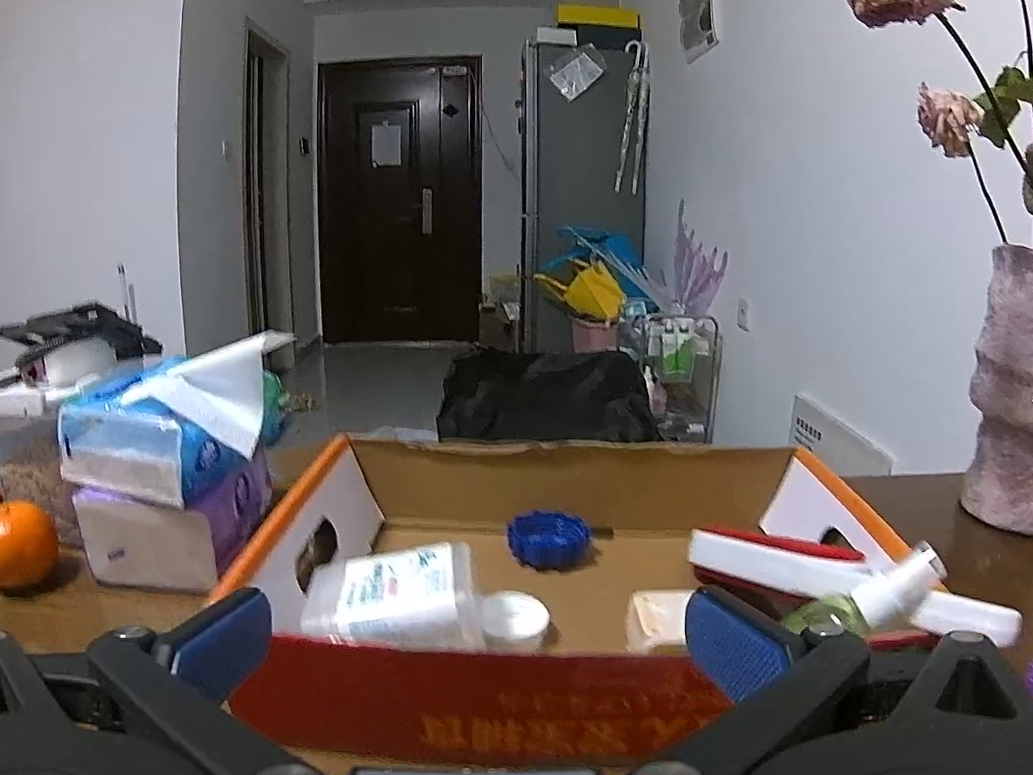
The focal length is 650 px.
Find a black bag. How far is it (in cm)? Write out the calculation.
Position in the image: (499, 395)
Endpoints: (444, 394), (648, 396)
Size in the image = sqrt((648 - 444)^2 + (396 - 394)^2) = 204 px
Real size: about 47.0 cm
Depth = focal length * real size / size in the image = 650 * 47.0 / 204 = 149.8 cm
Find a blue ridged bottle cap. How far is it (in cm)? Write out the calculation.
Position in the image: (543, 541)
Endpoints: (508, 540), (589, 540)
Size in the image = 589 - 508 = 81 px
Real size: about 5.2 cm
Depth = focal length * real size / size in the image = 650 * 5.2 / 81 = 41.7 cm
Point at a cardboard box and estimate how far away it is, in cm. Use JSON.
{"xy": [586, 702], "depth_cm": 23.1}
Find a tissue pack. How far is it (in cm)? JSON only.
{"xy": [137, 544], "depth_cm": 35.8}
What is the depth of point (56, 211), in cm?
225.1
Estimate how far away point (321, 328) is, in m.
4.667
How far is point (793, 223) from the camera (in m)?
1.385
